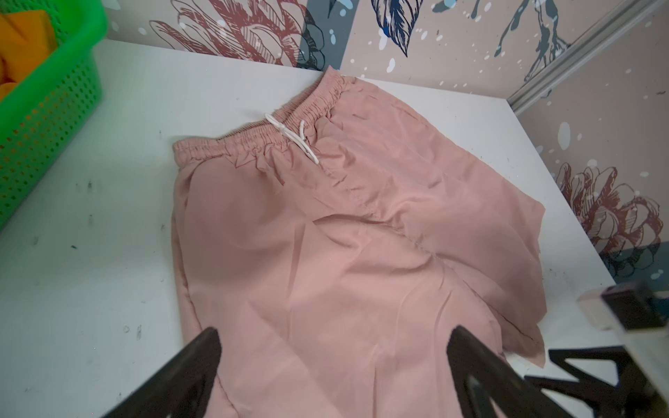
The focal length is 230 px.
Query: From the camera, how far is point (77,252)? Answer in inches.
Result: 8.8in or so.
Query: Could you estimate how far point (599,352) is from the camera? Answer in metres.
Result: Maybe 0.269m.
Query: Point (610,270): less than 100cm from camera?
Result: Yes.
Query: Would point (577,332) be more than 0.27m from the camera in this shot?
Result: Yes.
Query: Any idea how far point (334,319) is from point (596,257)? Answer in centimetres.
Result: It's about 62.1cm.
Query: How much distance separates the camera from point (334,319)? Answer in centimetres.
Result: That's 26.8cm.
